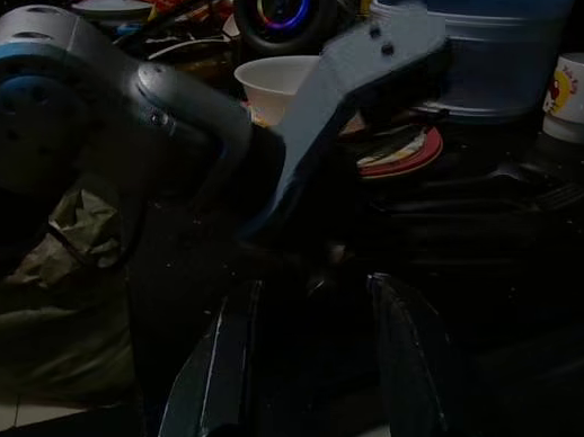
Query: What's the distance to the point at x=209, y=196 from the camera position, in millimeters? Roughly is fine.
Result: 220 millimetres
Query: So how far away from us is the point at x=410, y=151 in this picture, in millimeters? Roughly is fine.
Result: 408 millimetres
Query: What is the depth value of the point at x=69, y=363, in millimeters? Roughly is fine.
Result: 1004 millimetres
